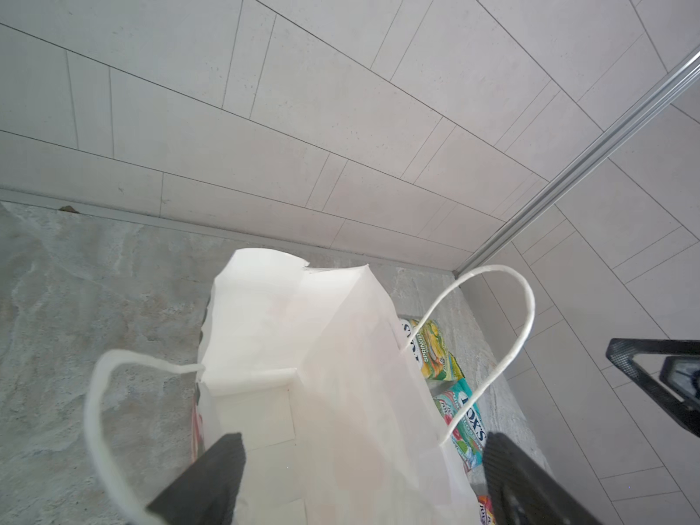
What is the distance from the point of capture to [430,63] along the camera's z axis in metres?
0.46

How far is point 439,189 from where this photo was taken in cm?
66.0

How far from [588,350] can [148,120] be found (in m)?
0.92

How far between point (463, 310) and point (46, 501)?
0.79 metres

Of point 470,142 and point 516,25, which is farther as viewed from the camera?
point 470,142

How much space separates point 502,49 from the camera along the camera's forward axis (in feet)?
1.55

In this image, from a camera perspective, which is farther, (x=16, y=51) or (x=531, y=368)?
(x=531, y=368)

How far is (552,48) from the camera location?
0.49 meters

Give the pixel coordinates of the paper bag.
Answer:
(321,364)

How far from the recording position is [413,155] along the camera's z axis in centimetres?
57.5

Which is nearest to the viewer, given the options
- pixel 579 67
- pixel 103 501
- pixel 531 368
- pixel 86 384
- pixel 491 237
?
pixel 103 501

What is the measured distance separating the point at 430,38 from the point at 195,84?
1.091ft

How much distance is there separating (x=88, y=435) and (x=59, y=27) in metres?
0.40

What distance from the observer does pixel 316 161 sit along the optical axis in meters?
0.54

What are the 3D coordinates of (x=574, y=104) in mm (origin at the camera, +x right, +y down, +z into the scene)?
(448, -292, 581)

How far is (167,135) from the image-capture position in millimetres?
447

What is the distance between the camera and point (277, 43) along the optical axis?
40.1cm

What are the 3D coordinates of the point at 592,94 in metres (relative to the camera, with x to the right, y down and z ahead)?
(0.480, -0.308, 0.574)
